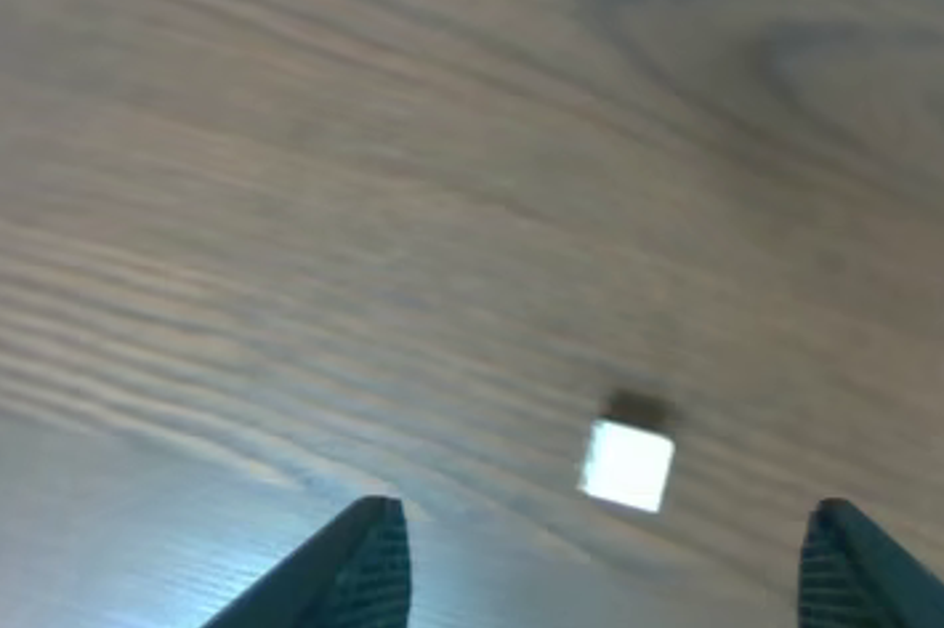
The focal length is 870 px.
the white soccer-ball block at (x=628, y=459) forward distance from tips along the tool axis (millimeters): 212
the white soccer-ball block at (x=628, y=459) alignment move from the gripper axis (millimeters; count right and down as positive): (14, 170)
